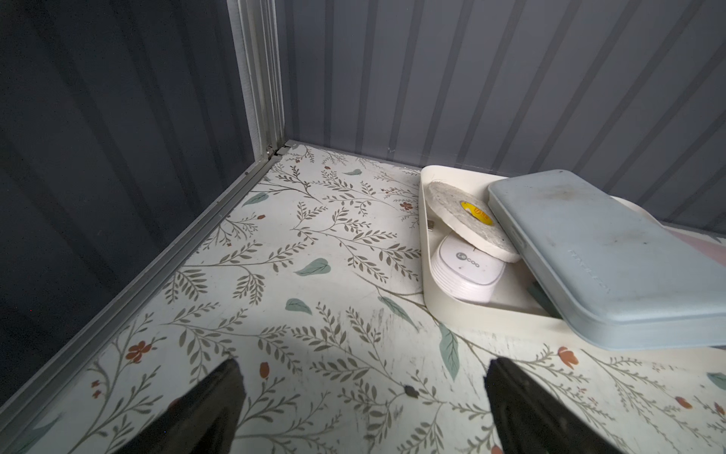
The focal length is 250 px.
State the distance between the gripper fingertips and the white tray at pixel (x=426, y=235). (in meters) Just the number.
0.148
